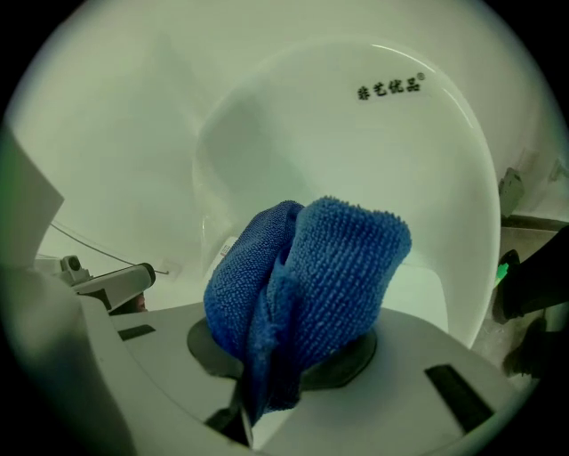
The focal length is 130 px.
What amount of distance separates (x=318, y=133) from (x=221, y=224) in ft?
0.716

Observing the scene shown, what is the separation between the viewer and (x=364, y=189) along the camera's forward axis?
11.0cm

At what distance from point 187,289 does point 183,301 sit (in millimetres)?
61

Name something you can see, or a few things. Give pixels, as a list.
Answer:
- white cistern (356, 151)
- blue cloth (297, 294)

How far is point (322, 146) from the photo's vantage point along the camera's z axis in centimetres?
10.7

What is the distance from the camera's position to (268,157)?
0.138 meters

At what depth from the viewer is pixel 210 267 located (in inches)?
9.39

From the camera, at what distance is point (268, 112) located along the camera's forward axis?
0.347ft

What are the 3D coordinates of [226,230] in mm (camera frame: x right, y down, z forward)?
(-112, 9, 242)

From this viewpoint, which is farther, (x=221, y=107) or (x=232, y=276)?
(x=221, y=107)

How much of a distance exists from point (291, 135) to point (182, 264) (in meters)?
0.662

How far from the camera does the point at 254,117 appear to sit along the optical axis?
113 mm

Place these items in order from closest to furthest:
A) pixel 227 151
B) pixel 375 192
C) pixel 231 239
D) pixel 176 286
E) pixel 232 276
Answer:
pixel 232 276
pixel 375 192
pixel 227 151
pixel 231 239
pixel 176 286

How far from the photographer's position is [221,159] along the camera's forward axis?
16.5cm

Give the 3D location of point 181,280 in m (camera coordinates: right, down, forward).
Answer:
(-0.469, 0.248, 0.496)

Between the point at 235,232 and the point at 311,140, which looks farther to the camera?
the point at 235,232

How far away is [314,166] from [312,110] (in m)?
0.049

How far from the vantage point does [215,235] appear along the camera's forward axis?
0.814 feet
